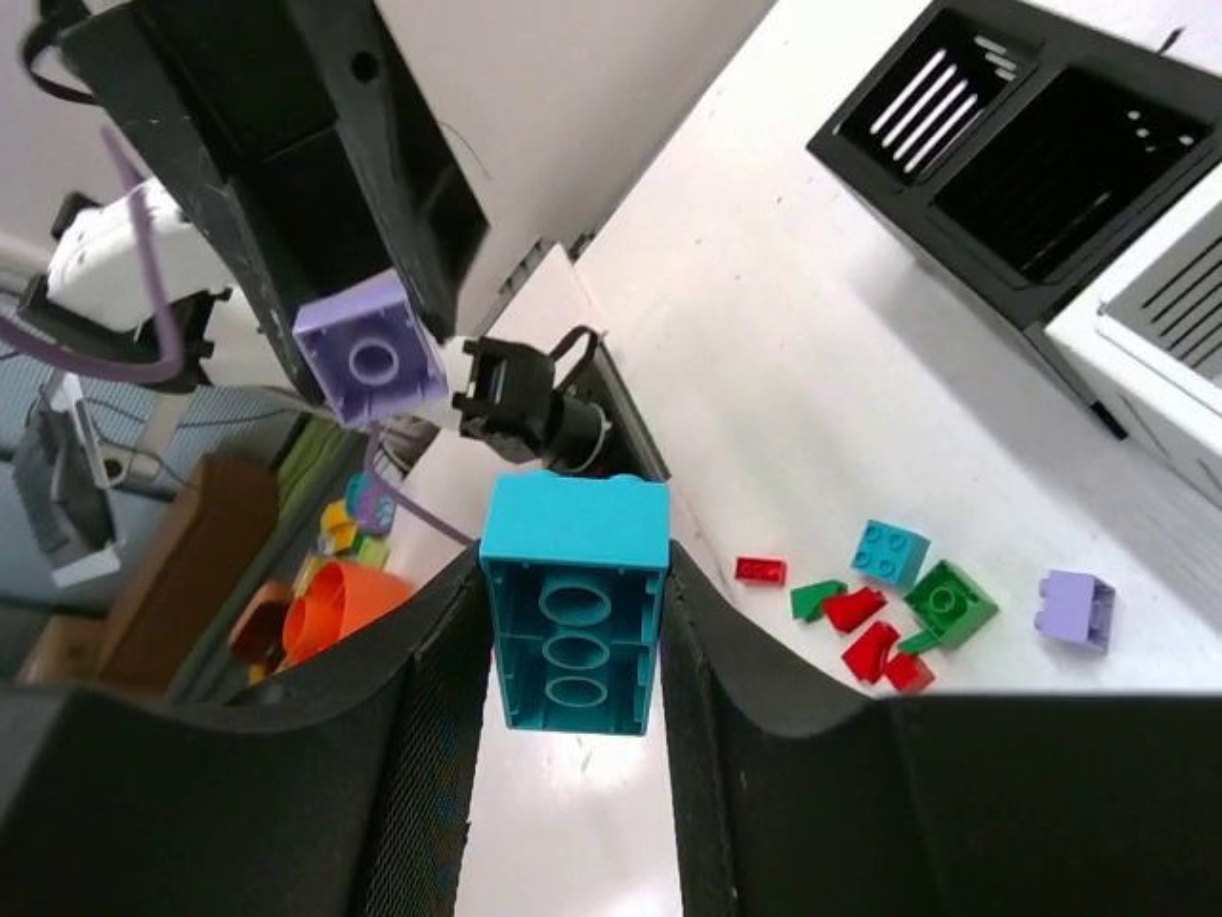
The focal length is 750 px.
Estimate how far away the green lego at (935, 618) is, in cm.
41.7
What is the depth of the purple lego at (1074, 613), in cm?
33.8
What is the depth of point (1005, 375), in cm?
42.8
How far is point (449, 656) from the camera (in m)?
0.099
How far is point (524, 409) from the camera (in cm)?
59.4
